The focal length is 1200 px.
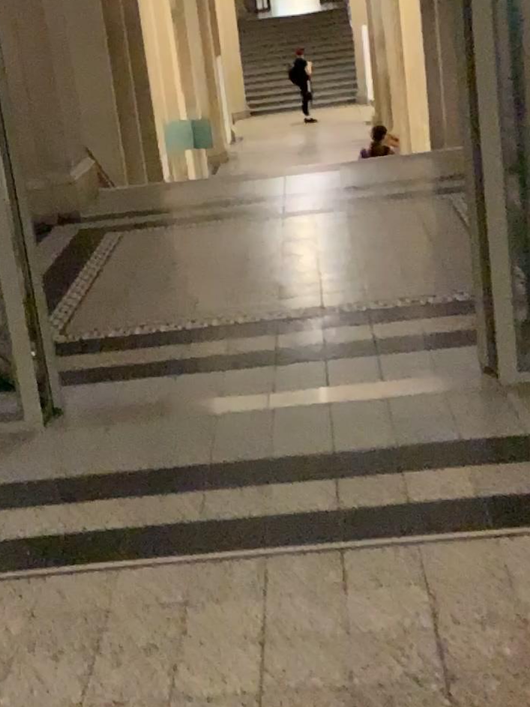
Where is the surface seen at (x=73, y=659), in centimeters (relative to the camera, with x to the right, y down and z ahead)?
(-45, 72, 289)

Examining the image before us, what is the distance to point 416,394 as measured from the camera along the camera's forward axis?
4254mm

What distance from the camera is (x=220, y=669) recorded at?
109 inches

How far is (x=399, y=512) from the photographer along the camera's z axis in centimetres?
343

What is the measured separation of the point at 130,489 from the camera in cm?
379

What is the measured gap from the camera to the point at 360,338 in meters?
4.89

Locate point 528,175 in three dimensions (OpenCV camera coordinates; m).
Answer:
(0.97, -0.66, 4.41)

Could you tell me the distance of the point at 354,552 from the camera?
10.6 ft

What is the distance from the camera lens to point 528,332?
4.39 metres

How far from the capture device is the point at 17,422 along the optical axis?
175 inches

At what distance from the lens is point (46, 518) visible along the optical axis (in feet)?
12.0
